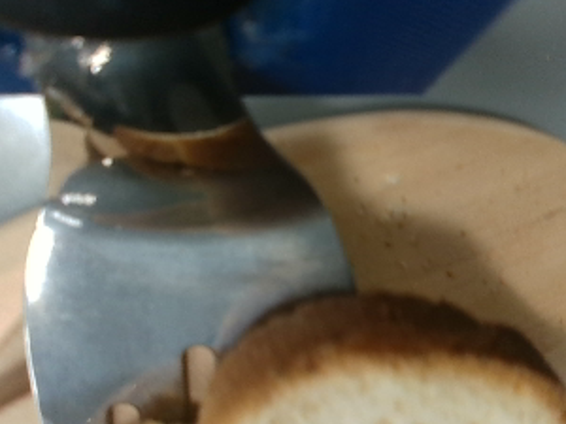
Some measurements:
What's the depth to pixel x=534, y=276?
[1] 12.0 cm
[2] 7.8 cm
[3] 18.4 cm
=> 1
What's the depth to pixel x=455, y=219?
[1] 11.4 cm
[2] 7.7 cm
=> 1
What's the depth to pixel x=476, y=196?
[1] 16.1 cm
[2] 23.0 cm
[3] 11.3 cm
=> 3
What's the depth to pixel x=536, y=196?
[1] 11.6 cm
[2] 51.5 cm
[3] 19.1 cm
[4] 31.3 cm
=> 1
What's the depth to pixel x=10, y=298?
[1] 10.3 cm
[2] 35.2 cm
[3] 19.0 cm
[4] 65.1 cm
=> 1
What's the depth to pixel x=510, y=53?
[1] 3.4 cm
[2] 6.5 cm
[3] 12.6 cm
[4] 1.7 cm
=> 3
